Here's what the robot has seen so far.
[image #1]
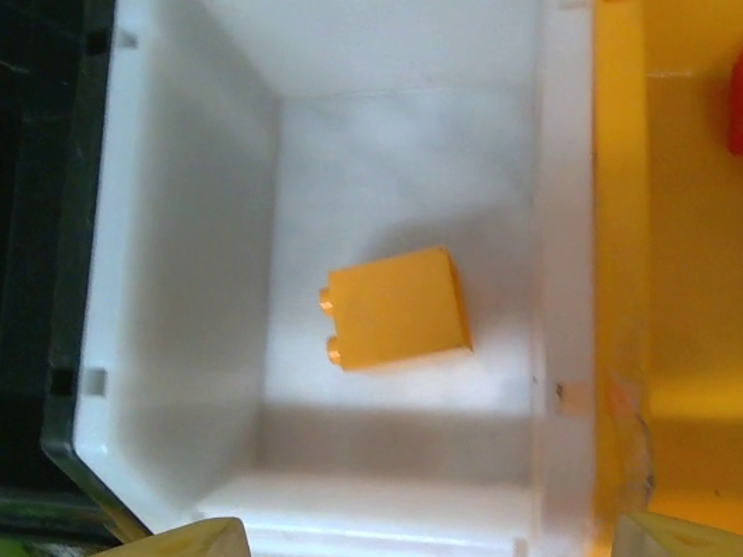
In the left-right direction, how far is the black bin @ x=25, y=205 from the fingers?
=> Left: 16.9 cm.
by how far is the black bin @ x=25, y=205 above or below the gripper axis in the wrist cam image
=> Up: 2.2 cm.
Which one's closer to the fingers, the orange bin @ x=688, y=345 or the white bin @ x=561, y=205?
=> The white bin.
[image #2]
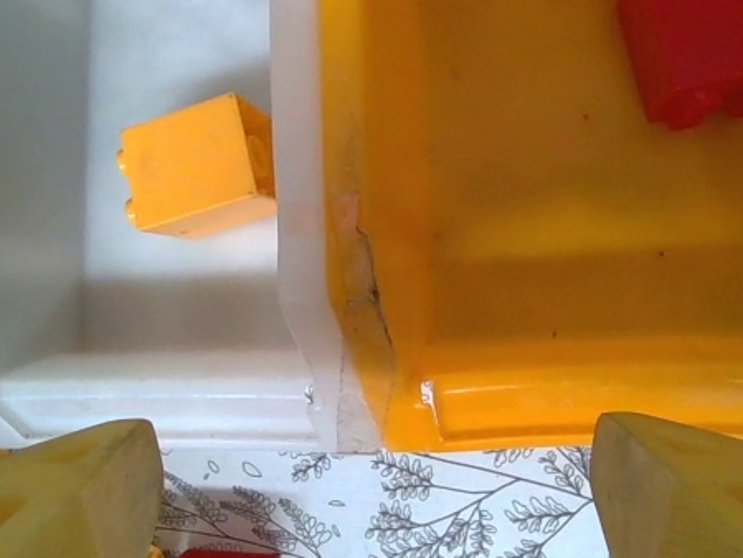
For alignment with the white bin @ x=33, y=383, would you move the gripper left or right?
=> Left.
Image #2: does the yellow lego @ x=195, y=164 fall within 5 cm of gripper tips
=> No.
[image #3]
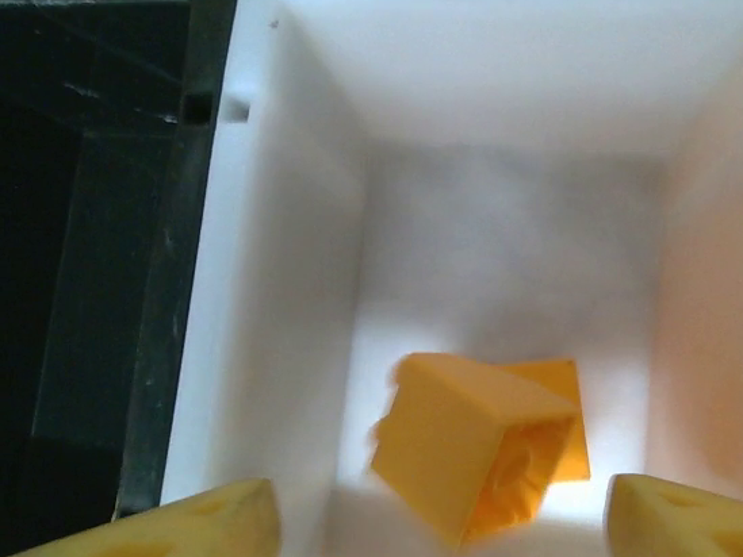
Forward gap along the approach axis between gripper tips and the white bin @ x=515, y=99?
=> 8.1 cm.
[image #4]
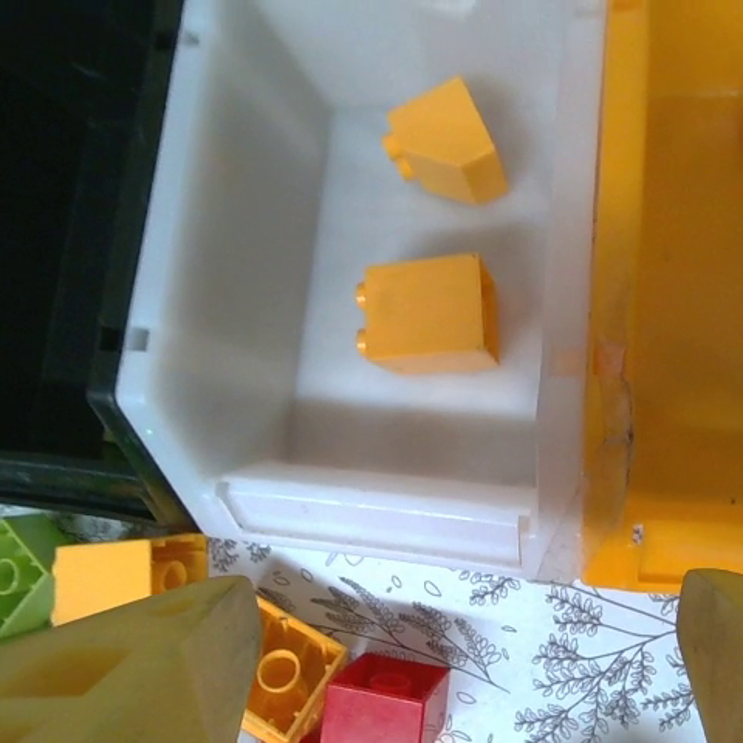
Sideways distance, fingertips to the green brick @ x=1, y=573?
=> Left: 17.5 cm.
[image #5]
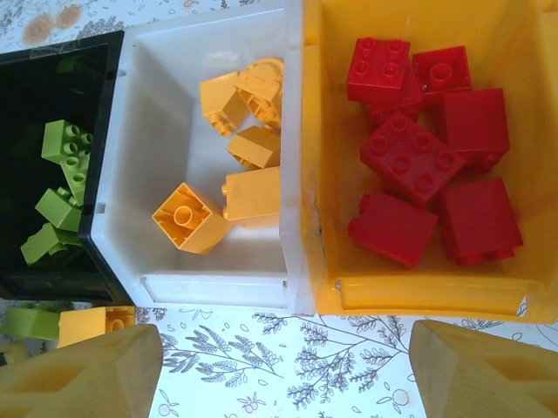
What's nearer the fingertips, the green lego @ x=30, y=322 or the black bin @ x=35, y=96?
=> The green lego.
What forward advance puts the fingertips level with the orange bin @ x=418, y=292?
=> 7.0 cm.
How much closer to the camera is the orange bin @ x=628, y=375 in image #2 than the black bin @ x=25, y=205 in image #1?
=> 8.9 cm.
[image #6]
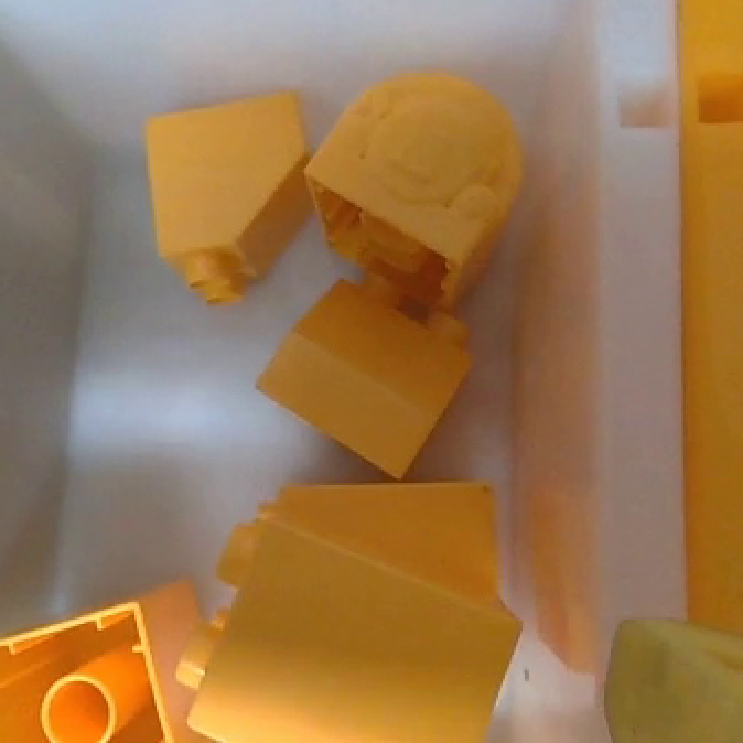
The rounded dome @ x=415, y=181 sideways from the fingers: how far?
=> Right: 2.5 cm.
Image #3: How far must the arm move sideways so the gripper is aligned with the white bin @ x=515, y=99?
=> Right: 2.0 cm.
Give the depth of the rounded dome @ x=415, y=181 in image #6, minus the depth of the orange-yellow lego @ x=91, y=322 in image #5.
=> -8.7 cm.
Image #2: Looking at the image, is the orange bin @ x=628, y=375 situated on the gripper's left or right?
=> Right.
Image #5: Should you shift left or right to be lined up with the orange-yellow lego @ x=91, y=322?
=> Left.
